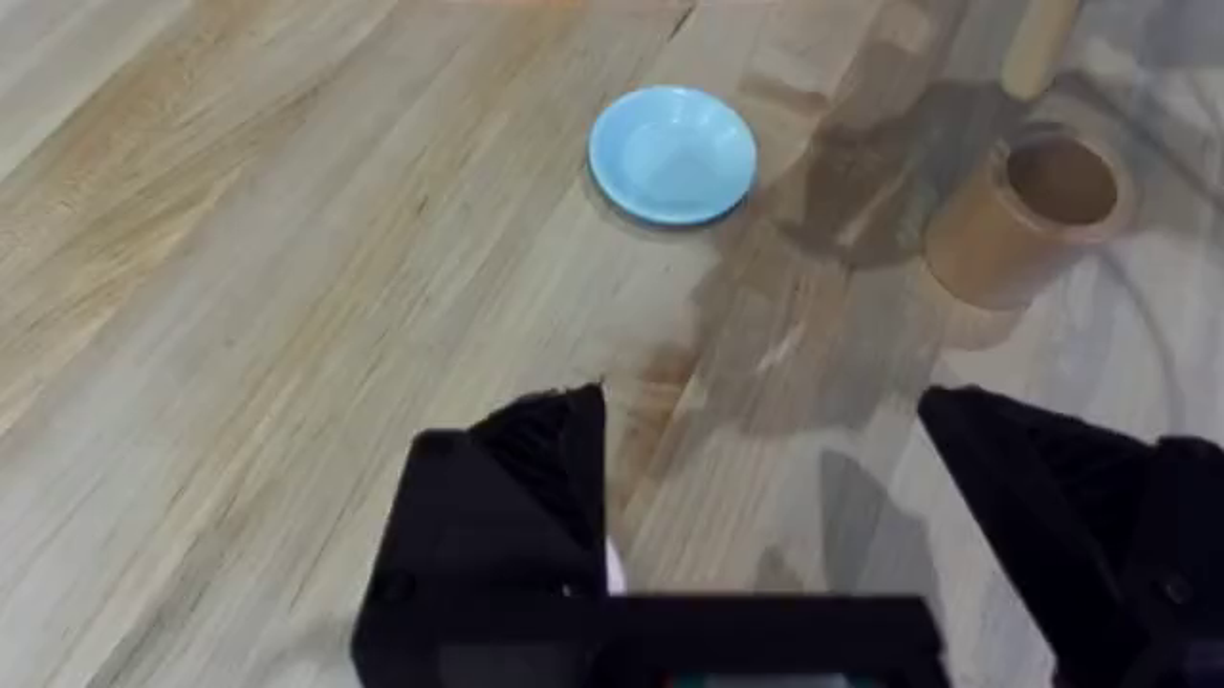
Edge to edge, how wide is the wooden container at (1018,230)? 54 mm
